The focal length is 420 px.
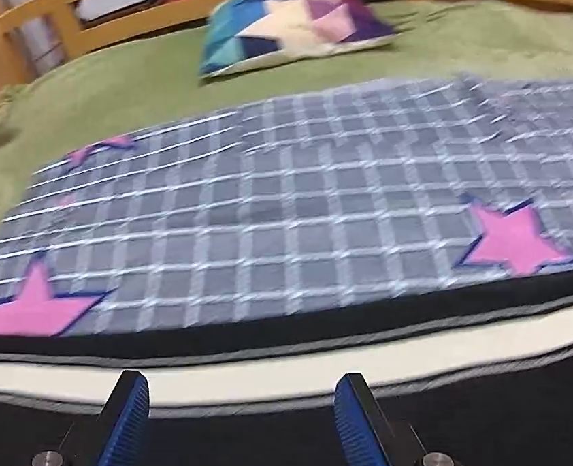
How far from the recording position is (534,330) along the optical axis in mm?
256

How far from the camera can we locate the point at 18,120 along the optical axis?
0.812 meters

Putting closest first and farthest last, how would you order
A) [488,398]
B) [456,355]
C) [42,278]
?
[488,398] < [456,355] < [42,278]

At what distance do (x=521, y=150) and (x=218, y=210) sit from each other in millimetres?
351

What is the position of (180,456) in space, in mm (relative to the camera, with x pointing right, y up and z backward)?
(-56, -122, -202)

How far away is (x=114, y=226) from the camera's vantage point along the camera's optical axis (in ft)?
1.368

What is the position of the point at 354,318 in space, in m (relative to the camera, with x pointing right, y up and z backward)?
(0.048, -0.059, -0.288)

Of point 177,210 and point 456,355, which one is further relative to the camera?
point 177,210

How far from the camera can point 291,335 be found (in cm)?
28.5

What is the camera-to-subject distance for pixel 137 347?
29.3 centimetres

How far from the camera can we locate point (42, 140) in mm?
677

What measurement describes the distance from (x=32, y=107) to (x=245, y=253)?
0.806m

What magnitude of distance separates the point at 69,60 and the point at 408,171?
1033 mm

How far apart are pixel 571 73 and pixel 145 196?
2.491ft

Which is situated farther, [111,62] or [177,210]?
[111,62]

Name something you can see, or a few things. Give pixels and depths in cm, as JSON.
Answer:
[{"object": "pants", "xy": [301, 458], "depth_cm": 19.6}, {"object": "patterned pillow", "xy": [294, 22], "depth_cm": 69.9}]

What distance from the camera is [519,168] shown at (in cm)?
40.5

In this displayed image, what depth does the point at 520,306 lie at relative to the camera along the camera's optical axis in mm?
271
